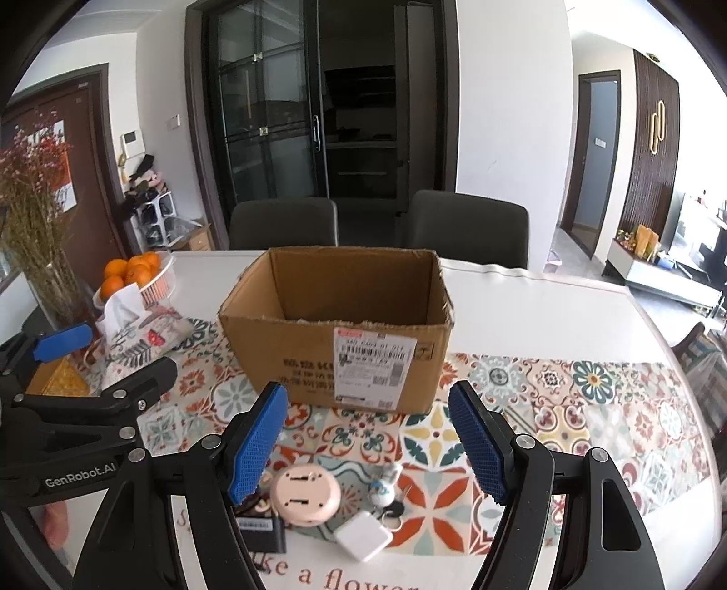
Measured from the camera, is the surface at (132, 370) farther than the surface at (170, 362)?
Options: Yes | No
Yes
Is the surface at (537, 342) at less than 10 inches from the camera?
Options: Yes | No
No
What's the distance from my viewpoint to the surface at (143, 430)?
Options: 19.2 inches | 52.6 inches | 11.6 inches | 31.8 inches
11.6 inches
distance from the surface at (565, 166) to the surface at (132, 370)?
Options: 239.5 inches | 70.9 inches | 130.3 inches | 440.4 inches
70.9 inches
